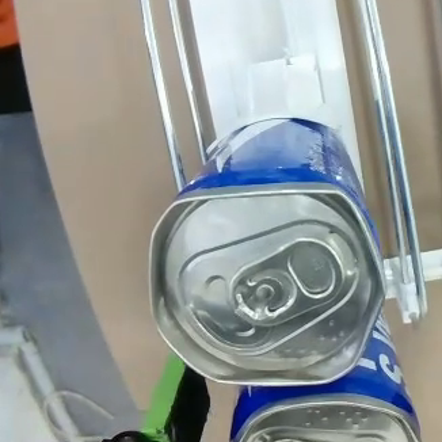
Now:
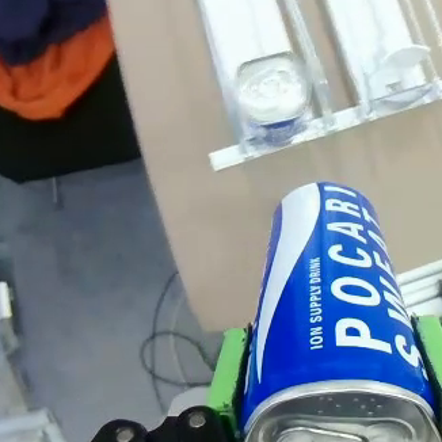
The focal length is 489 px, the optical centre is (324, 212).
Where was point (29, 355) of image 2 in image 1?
[5, 271]
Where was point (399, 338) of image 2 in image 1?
on the gripper
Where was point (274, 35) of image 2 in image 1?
[329, 107]
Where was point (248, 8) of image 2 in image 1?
[282, 38]
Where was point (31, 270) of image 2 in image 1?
[8, 181]
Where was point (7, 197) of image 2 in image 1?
out of view
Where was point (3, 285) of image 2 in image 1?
out of view
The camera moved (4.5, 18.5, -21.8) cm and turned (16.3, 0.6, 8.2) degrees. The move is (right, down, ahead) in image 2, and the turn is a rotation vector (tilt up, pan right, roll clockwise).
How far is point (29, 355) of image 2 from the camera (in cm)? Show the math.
In image 1: (5, 271)
Lens distortion: too large to triangulate
Estimated depth: about 132.2 cm
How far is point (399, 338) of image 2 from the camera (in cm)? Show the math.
In image 1: it moves with the camera, so can't triangulate
Estimated depth: about 11.8 cm
